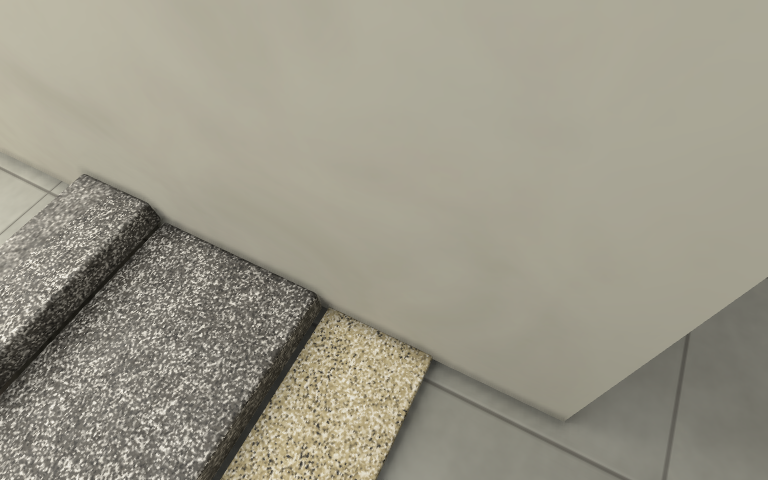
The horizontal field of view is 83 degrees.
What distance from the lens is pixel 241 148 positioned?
2.174 ft

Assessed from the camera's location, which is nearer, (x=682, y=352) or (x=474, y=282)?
(x=474, y=282)

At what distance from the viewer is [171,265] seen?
1101 millimetres

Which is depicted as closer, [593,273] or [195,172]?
[593,273]

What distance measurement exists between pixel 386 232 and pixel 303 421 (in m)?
0.516

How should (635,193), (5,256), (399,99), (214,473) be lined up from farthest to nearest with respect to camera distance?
(5,256) → (214,473) → (399,99) → (635,193)

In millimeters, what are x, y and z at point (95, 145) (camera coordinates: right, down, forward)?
(-645, -211, 974)

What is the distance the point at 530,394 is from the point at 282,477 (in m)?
0.527

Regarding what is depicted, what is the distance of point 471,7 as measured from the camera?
32.5cm

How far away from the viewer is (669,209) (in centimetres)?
38.0

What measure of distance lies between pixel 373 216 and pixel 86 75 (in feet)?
1.775

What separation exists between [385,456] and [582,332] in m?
0.498

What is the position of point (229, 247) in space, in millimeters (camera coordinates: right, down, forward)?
(-387, 19, 1091)

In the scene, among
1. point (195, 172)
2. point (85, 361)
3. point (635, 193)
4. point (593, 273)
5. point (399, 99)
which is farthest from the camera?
point (85, 361)

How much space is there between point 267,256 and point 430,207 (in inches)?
22.31

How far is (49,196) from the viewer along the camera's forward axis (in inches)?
53.83

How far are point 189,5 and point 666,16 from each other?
0.449 m

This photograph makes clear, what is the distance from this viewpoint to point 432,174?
496 mm

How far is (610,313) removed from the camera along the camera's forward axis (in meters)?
0.540

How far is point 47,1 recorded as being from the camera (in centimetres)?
60.0

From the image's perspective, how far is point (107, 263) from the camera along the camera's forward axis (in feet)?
3.521

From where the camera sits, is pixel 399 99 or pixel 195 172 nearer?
pixel 399 99

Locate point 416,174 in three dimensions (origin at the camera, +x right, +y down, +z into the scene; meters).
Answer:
(0.038, -0.077, 0.510)
